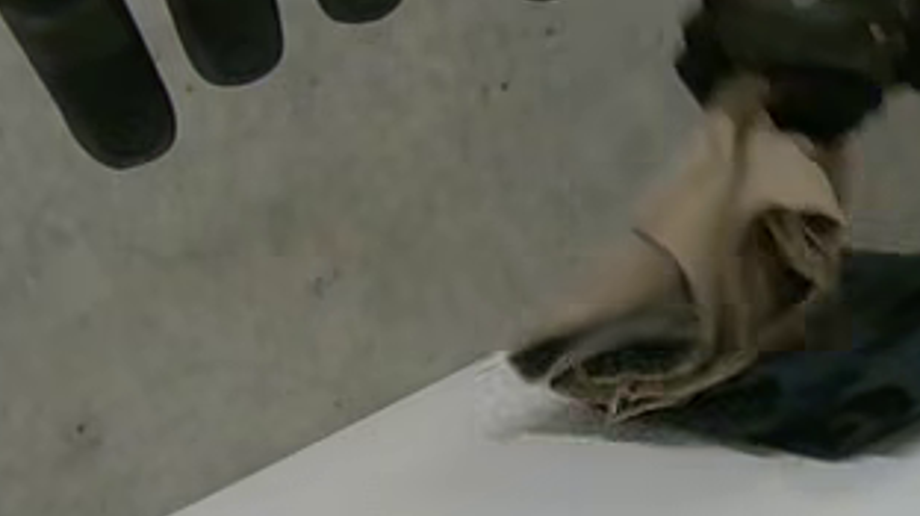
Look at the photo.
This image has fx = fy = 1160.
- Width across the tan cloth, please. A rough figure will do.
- Roughly 106 millimeters
